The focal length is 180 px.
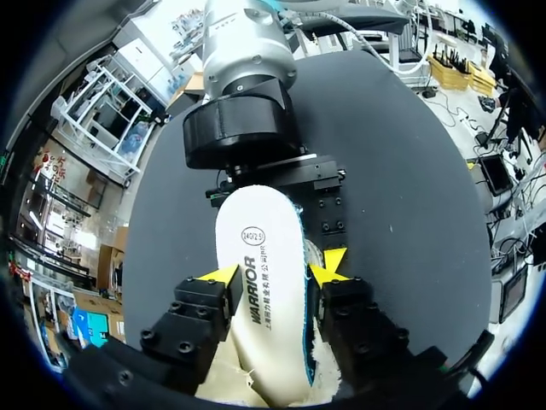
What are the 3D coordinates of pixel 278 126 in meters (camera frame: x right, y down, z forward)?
(0.002, -0.040, 0.092)

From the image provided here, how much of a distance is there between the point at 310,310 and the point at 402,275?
108mm

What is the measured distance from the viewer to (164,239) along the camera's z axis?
0.275 metres

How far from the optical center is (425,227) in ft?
0.451

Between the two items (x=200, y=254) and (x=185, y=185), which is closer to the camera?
(x=200, y=254)

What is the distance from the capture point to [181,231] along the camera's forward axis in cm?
26.3

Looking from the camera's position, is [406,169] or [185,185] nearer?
[406,169]

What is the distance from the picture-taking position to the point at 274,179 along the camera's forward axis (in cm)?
14.4

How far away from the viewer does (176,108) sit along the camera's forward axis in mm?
992

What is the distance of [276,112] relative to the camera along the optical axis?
0.094 m

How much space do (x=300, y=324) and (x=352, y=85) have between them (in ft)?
1.134

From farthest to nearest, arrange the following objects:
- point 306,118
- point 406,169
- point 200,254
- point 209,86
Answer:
point 306,118
point 200,254
point 406,169
point 209,86

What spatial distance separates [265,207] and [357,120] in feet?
0.687

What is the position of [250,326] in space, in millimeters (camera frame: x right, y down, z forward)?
(-16, 85, 98)

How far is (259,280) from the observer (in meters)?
0.100

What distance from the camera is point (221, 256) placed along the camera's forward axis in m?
0.113

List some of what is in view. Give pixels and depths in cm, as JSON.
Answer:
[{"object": "insole", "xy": [260, 291], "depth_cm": 10.0}]

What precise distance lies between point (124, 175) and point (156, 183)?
3119 mm
